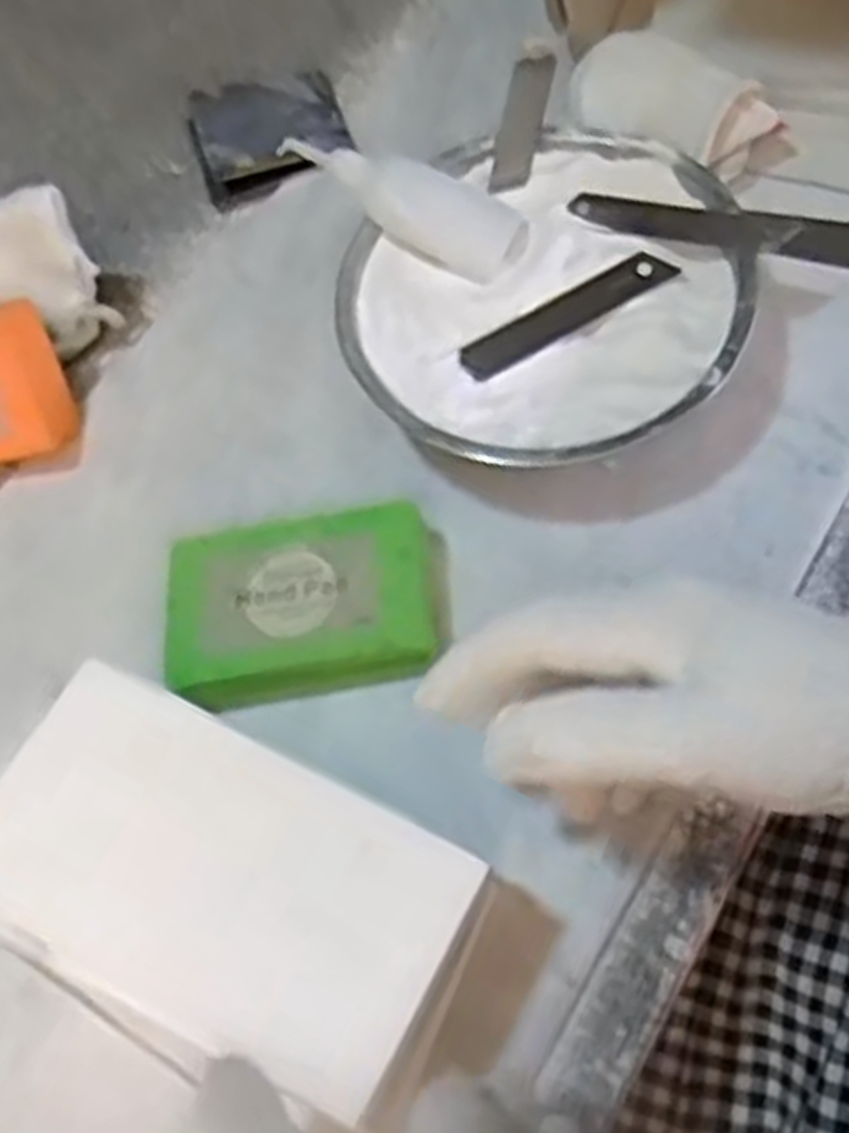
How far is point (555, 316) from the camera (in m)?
0.50
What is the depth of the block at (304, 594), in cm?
47.1
